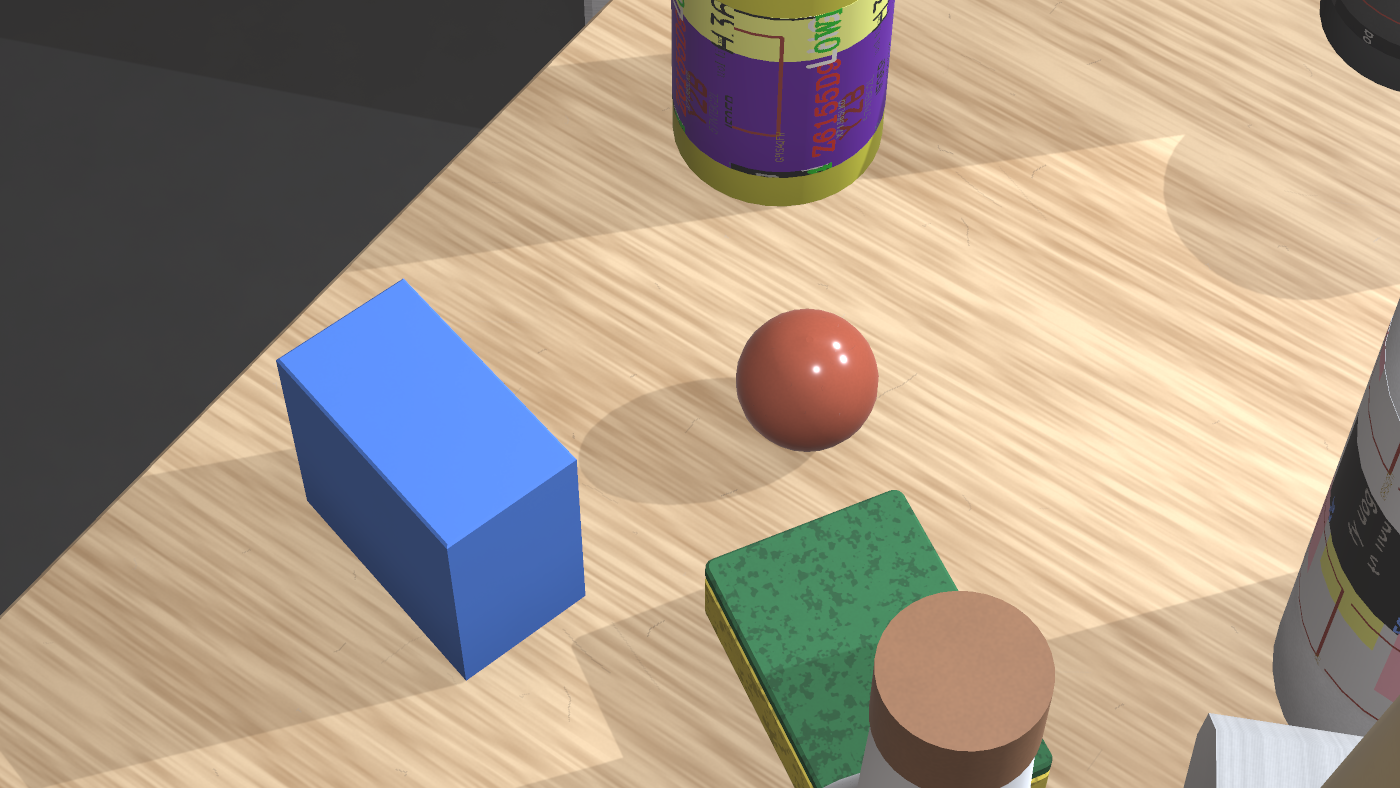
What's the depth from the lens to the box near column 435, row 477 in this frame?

It's 0.741 metres away.

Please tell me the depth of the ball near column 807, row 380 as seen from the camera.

It's roughly 0.804 metres from the lens.

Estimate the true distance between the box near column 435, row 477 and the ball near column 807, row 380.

Somewhere around 0.123 metres.

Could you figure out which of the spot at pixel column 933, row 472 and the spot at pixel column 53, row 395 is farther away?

The spot at pixel column 53, row 395 is the more distant one.

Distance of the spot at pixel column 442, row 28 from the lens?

1.988 metres from the camera.

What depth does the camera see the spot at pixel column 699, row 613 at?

I'd say 0.805 metres.

